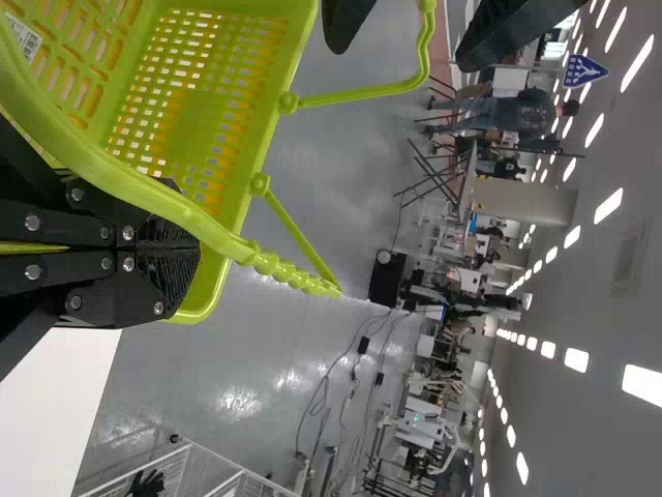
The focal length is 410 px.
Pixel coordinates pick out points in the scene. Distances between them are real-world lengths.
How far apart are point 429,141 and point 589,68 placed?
2088 mm

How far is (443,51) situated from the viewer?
5.411 meters

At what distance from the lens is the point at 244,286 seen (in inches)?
84.08

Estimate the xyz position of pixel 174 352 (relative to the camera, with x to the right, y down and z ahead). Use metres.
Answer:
(-0.687, 0.454, 1.729)

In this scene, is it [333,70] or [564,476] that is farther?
[564,476]

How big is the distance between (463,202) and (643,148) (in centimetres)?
272.8

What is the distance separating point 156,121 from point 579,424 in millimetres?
6018

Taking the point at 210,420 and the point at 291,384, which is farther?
the point at 291,384

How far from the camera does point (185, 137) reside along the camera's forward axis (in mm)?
394

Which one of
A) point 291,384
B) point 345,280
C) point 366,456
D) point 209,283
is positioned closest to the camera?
point 209,283

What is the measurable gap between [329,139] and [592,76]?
4162 millimetres

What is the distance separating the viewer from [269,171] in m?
2.141

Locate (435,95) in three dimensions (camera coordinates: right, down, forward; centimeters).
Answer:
(137.0, -205.9, 555.0)

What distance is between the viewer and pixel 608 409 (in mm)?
4298

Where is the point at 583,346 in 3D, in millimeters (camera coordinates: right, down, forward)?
(3377, 1366, 5498)

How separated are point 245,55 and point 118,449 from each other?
1679 mm

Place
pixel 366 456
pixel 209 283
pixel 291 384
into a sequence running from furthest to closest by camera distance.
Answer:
pixel 366 456
pixel 291 384
pixel 209 283

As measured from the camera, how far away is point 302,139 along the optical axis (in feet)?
7.884

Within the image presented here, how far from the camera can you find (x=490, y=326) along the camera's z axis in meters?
9.977

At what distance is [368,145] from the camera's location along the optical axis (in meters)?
3.498

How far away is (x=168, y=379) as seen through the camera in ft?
5.677

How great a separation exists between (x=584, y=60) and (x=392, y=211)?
124.34 inches

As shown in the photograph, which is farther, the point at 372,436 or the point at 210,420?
the point at 372,436
